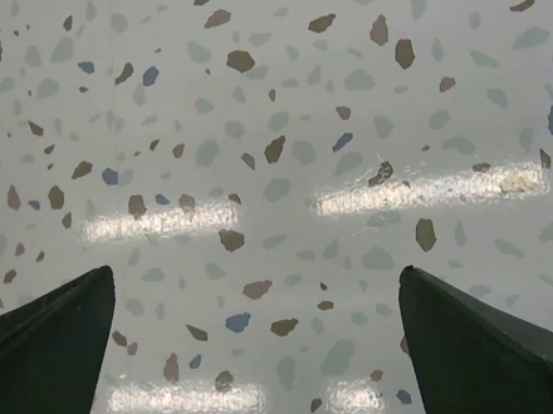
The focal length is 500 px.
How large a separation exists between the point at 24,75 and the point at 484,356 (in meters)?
0.414

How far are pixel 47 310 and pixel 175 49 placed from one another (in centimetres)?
30.0

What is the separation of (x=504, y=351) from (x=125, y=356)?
316mm

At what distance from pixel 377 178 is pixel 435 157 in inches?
1.50

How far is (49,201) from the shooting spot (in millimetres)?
380

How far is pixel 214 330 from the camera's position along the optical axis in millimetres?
338

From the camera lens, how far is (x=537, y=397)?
7.6cm

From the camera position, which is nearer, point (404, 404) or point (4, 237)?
point (404, 404)

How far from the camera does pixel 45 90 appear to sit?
15.42 inches

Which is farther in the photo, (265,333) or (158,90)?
(158,90)

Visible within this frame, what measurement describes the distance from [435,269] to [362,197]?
0.210ft

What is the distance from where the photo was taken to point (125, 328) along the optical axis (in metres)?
0.354

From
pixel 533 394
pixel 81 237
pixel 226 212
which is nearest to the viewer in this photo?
pixel 533 394

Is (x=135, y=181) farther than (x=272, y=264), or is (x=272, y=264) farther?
(x=135, y=181)

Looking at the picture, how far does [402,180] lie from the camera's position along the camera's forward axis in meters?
0.320

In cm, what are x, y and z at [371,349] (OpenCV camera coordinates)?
(6.0, 9.1, 31.3)

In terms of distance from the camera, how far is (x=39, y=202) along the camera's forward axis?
1.254 feet

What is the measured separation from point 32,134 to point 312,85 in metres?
0.228

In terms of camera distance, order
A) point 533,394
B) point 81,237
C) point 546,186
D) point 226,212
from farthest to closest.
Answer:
point 81,237 → point 226,212 → point 546,186 → point 533,394

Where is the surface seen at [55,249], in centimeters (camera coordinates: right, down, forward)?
(-17.0, 3.3, 37.5)

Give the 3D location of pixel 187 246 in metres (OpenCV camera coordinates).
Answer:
(-0.063, 0.028, 0.349)

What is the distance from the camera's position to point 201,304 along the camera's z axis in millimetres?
343

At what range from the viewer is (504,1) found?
317mm
